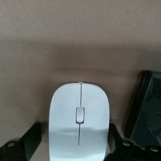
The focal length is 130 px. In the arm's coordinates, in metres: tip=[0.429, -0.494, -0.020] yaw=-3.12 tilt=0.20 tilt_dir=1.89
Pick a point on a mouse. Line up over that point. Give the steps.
Mouse: pixel (79, 124)
Spot straight below the gripper: (74, 135)
Offset right in the image ≈ 0.005 m
Offset up in the image ≈ 0.035 m
Image right, in the arm's axes = (cos(yaw), sin(yaw)) = (cos(-3.12), sin(-3.12)) = (-1.000, -0.022)
Image up, in the arm's axes = (-sin(yaw), cos(yaw)) = (0.022, -1.000)
Move = offset right * image right + offset up * image up = 0.005 * (-1.000, -0.022) + 0.035 * (0.022, -1.000) = (-0.004, -0.035) m
Goal = tip + move = (0.429, -0.494) + (-0.004, -0.035) = (0.425, -0.529) m
Length of the move = sqrt((-0.004)^2 + (-0.035)^2) = 0.035 m
Lined up already (within 0.02 m)? 0.035 >= 0.02, so no
